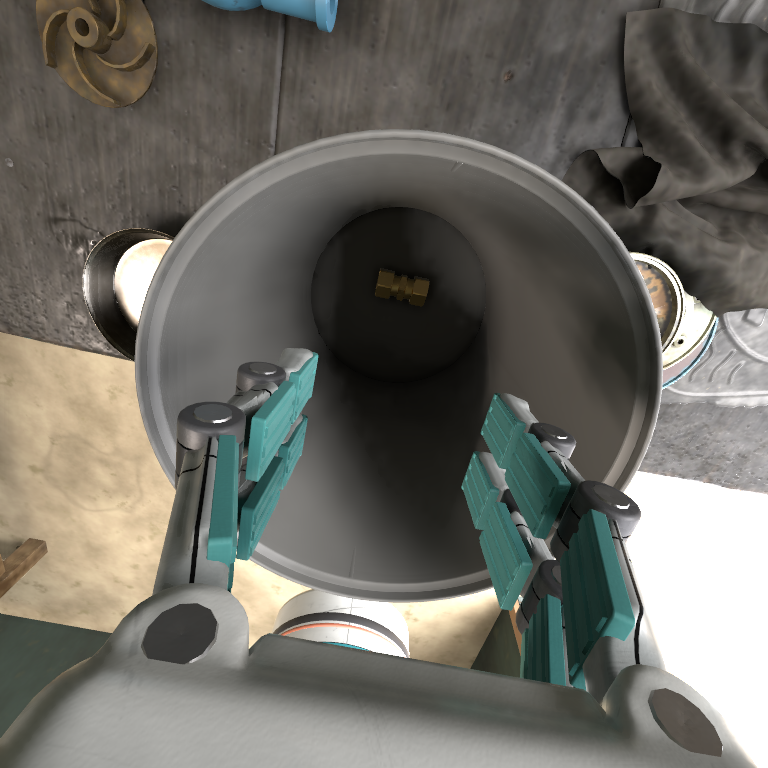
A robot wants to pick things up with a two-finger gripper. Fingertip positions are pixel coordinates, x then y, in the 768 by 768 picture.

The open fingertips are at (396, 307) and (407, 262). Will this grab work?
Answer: No

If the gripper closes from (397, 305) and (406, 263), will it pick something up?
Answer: No

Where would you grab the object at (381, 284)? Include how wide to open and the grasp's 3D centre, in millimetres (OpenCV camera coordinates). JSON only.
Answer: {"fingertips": [[363, 278], [440, 292]], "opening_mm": 83, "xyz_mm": [19, -105, 408]}

